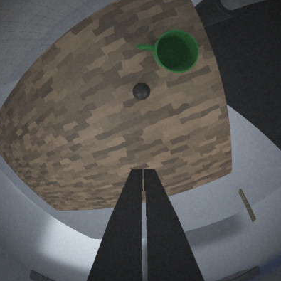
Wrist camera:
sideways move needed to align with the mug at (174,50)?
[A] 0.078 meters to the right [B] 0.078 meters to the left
[A]
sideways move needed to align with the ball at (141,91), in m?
0.002 meters to the left
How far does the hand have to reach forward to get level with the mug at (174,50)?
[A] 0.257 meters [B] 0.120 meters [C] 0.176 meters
[A]
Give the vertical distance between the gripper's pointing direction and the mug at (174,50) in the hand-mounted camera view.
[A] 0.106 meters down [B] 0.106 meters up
[B]
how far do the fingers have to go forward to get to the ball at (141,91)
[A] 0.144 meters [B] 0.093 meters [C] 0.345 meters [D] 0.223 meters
[D]
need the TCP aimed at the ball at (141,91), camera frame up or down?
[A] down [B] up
[B]
